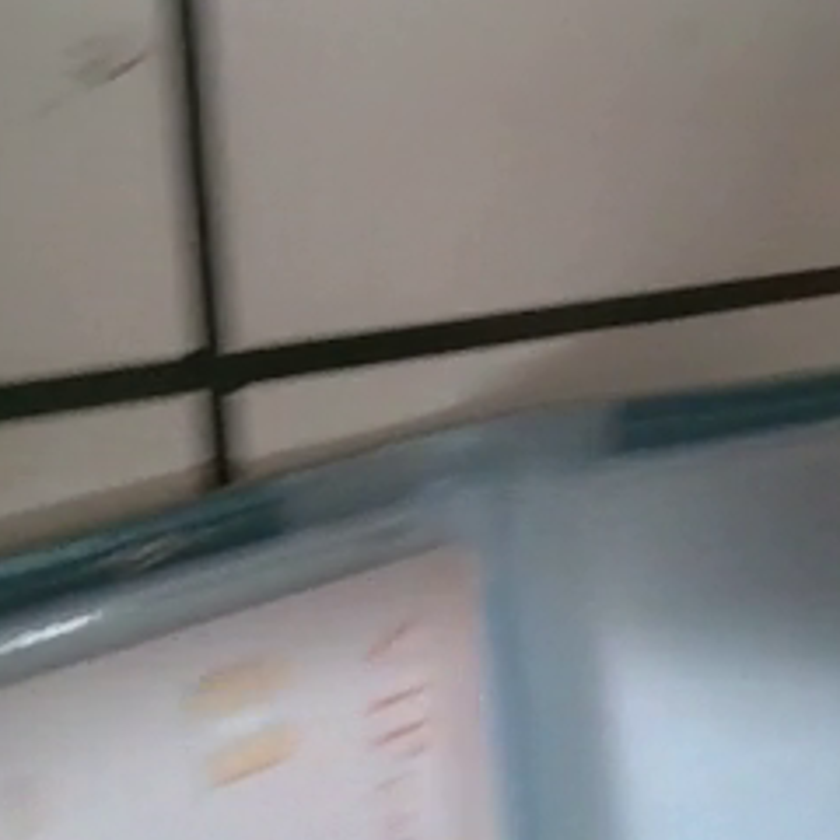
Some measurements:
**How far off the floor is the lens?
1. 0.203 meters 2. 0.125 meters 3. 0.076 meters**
2

